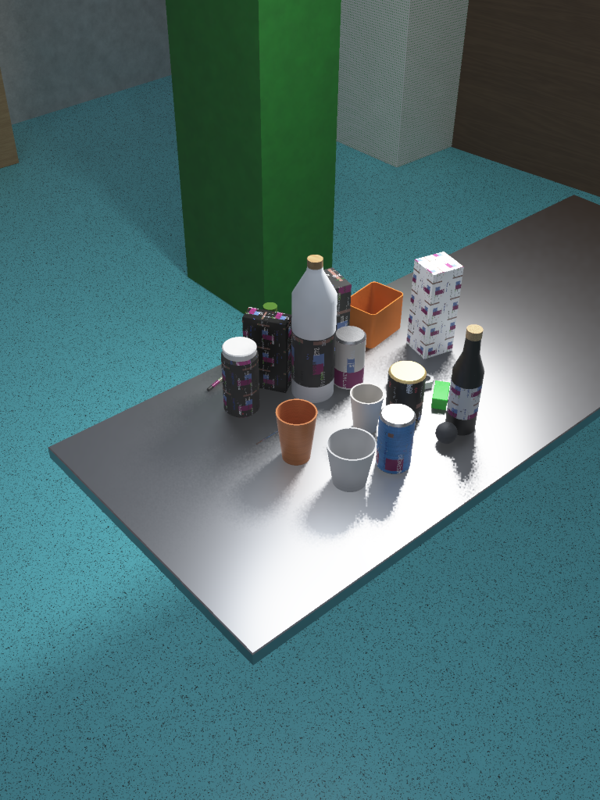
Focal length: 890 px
Which one is physically bigger: the jar at (240,376), or the box at (433,304)?
The box

Give me the width of the box at (433,304), please. (Unit: metres) No need to be exact.
0.1 m

Quick check: how far is the bottle at (313,333) from the cup at (296,434)? (Unit: metres) No need to be exact.
0.2 m

please estimate depth for the jar at (240,376)
(Unit: metres) No need to be exact.
1.7 m

Tell me the distance from the viewpoint to the cup at (296,434). (Unit: metres) No need to be exact.
1.6 m

Would you say the jar at (240,376) is wider than 0.03 m?
Yes

